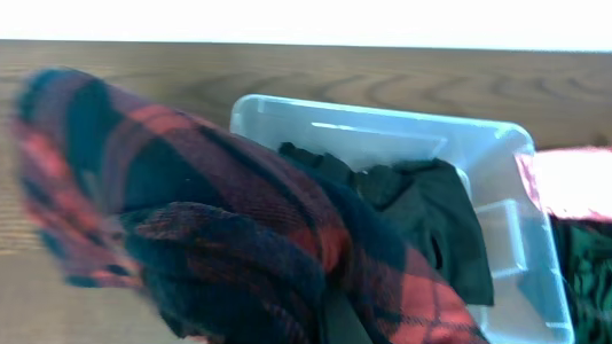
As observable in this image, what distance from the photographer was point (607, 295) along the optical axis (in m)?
0.495

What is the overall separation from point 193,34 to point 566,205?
66.0 centimetres

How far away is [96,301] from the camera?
47.2 centimetres

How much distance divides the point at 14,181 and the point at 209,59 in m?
0.349

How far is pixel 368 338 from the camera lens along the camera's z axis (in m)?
0.063

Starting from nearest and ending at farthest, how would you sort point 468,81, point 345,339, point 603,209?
point 345,339
point 603,209
point 468,81

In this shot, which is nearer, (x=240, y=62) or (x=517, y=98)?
(x=240, y=62)

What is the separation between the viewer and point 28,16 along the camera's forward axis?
0.557 metres

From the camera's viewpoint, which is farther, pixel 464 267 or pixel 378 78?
pixel 378 78

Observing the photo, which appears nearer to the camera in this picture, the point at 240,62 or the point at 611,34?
the point at 240,62

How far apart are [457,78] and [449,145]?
216 millimetres

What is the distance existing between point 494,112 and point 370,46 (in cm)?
25.1

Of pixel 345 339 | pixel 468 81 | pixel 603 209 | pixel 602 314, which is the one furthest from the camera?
pixel 468 81

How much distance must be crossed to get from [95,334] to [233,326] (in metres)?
0.496

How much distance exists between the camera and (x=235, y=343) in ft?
0.202

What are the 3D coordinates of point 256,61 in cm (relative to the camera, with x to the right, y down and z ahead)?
(-8.9, -19.4, 64.6)

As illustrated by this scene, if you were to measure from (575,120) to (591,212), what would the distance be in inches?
7.61

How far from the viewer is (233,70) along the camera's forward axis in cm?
63.2

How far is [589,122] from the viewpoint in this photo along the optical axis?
0.699 meters

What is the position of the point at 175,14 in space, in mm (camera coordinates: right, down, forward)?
(-209, -252, 577)

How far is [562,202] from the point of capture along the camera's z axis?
59.0 centimetres

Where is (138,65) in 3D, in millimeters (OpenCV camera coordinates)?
(-284, -179, 607)

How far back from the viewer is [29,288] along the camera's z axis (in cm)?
46.5
